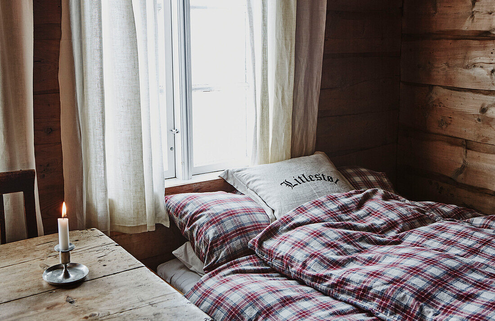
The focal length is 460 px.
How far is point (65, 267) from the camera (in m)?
1.193
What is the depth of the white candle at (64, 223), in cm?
112.0
